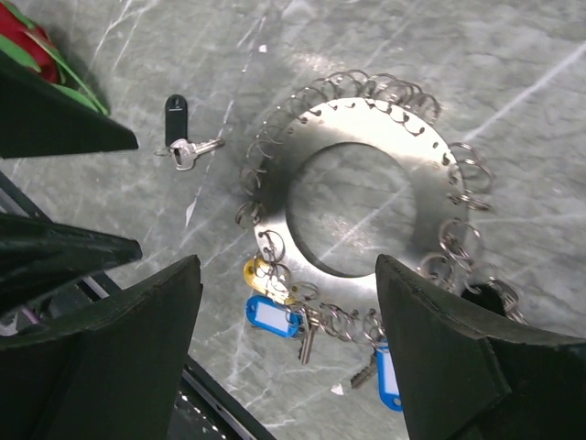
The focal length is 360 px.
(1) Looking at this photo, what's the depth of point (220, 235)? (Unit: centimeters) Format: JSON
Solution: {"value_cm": 28.7}
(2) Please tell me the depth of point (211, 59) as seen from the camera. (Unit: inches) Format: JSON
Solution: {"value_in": 10.9}
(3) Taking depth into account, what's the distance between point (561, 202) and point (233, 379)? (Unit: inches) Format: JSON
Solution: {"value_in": 10.3}
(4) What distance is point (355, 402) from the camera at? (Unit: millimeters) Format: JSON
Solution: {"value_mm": 244}
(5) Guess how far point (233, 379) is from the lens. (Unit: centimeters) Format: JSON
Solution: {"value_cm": 29.4}
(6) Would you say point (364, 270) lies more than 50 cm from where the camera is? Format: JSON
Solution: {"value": false}
